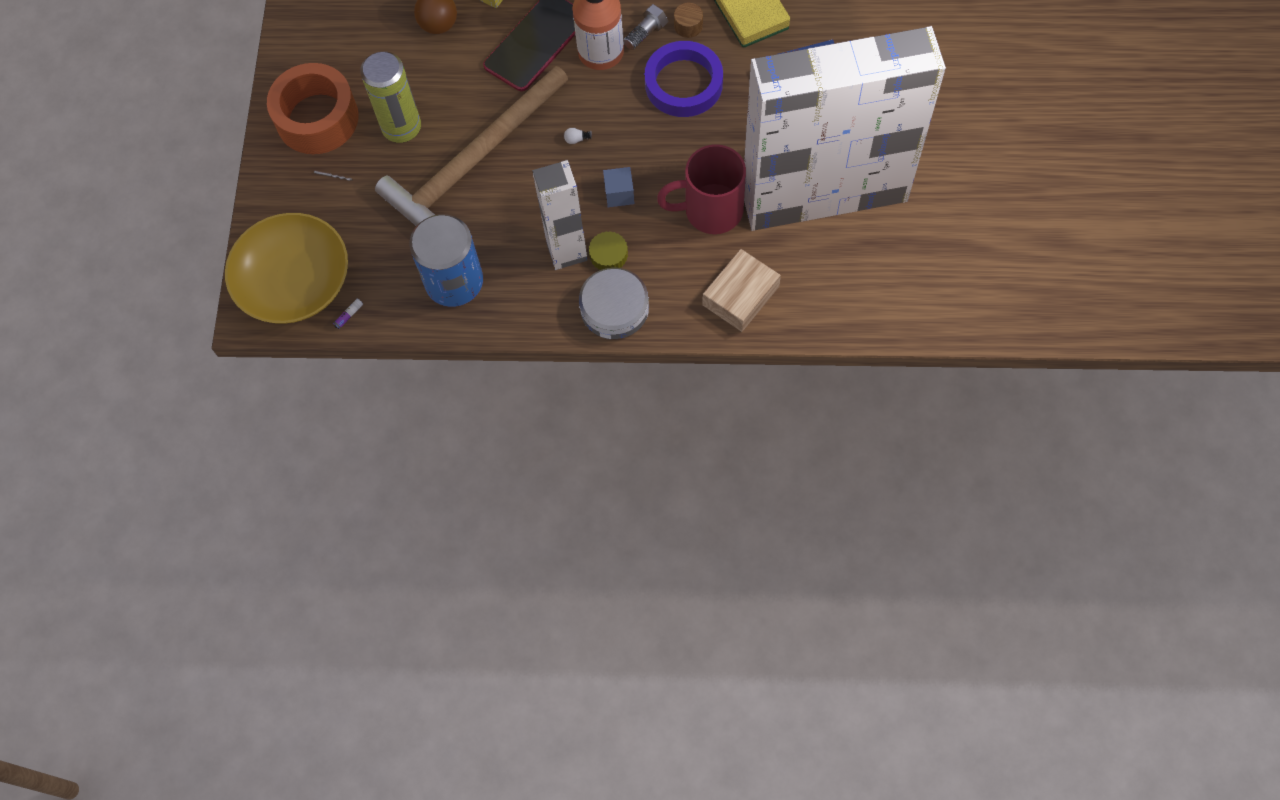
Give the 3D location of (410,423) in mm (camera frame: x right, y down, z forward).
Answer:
(-404, 41, 2478)

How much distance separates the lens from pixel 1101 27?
6.169 ft

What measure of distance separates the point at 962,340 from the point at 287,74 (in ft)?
3.059

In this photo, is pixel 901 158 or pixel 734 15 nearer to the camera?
pixel 901 158

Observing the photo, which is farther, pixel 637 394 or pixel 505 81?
pixel 637 394

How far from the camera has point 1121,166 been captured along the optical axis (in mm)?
1801

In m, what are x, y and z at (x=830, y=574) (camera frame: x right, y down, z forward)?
(0.318, 0.292, 2.351)

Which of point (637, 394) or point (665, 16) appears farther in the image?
point (637, 394)

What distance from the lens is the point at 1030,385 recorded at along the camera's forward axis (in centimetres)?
246.5

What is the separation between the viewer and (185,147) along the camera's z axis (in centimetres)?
270.6

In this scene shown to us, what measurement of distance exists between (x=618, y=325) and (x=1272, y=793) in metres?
1.330

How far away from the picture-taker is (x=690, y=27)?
1.875m

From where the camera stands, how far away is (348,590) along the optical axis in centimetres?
236.9

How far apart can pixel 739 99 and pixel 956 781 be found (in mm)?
1124

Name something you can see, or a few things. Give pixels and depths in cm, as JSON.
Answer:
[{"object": "bolt", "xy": [646, 26], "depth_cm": 187.6}, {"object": "mug", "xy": [713, 179], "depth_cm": 179.6}]

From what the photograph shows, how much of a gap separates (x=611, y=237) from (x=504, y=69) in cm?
29.9

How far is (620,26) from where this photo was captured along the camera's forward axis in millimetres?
1830

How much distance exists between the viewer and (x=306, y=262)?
1.784 m
